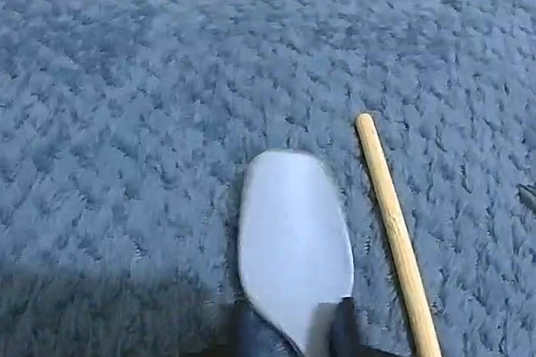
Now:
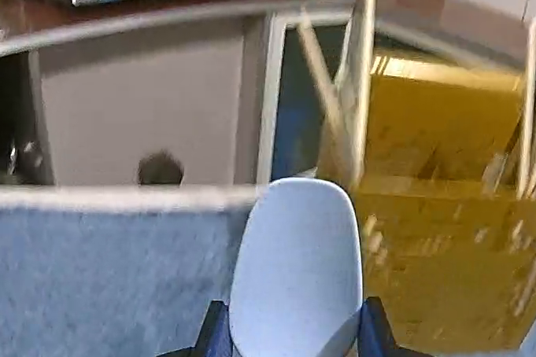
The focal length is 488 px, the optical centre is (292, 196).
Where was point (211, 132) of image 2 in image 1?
out of view
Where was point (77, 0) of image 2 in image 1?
out of view
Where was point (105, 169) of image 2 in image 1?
out of view
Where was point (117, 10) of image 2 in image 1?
out of view
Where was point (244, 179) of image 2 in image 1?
out of view
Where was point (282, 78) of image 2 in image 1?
out of view
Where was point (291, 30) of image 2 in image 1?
out of view
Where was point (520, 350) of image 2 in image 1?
out of view
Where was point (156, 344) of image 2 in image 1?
out of view
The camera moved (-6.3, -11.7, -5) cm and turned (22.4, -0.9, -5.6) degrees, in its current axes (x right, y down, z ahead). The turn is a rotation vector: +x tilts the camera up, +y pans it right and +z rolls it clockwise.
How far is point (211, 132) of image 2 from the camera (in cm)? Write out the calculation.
Same point in image 1: out of view, so can't triangulate
Depth by eye ≈ 131.0 cm
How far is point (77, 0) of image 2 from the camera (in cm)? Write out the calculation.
Same point in image 1: out of view, so can't triangulate
Depth by eye ≈ 86.9 cm
